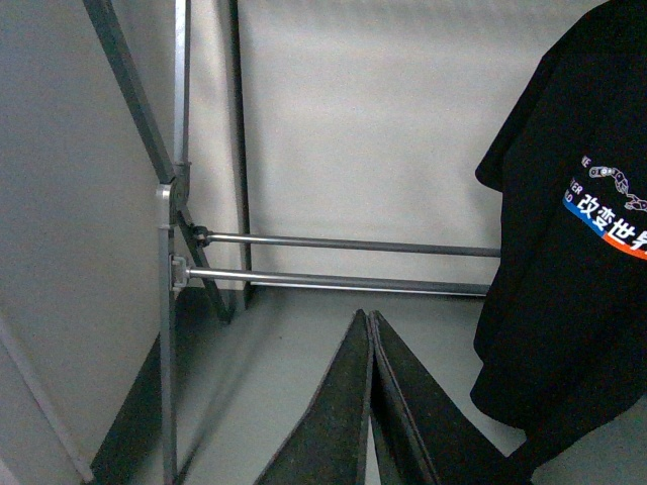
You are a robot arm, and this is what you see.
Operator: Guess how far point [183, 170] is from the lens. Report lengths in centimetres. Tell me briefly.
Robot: Close to 96.5cm.
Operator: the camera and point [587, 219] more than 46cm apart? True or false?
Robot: True.
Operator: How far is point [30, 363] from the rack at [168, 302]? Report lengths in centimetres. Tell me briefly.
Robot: The distance is about 28.9cm.
